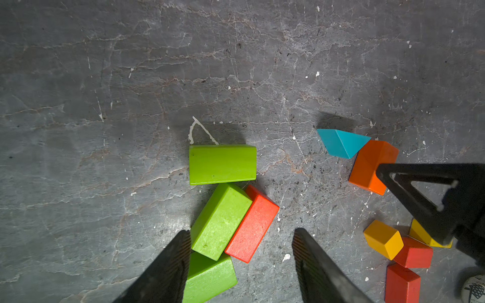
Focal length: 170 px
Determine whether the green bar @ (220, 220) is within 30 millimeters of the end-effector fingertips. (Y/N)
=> N.
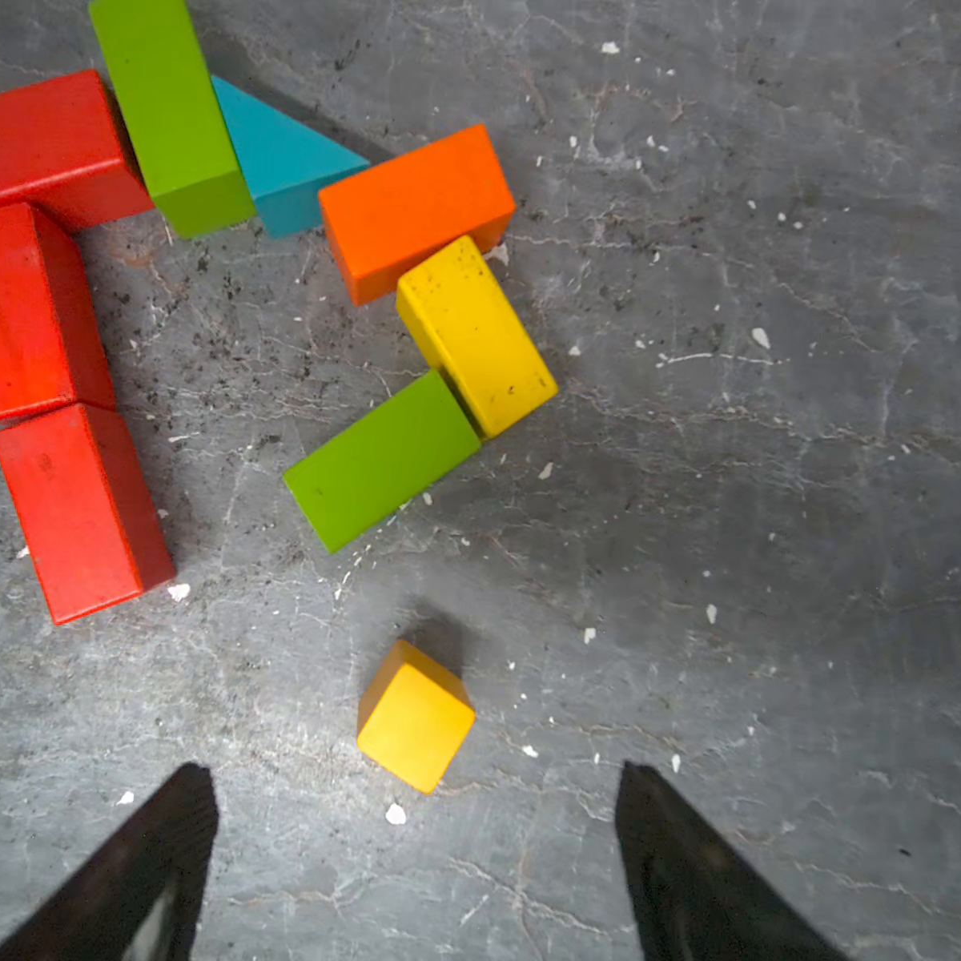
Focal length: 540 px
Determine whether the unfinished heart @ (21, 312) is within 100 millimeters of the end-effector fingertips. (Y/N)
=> N.
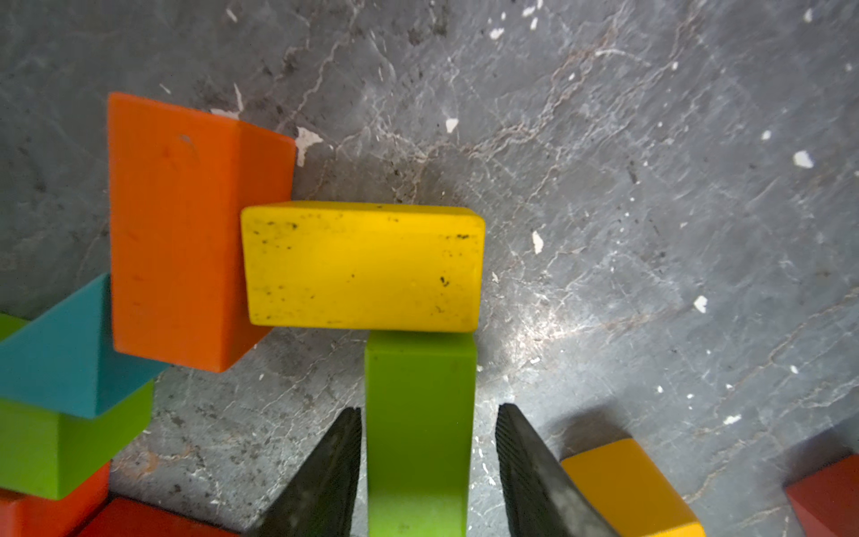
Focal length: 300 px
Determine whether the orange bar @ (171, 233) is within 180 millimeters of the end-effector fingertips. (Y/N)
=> Y.
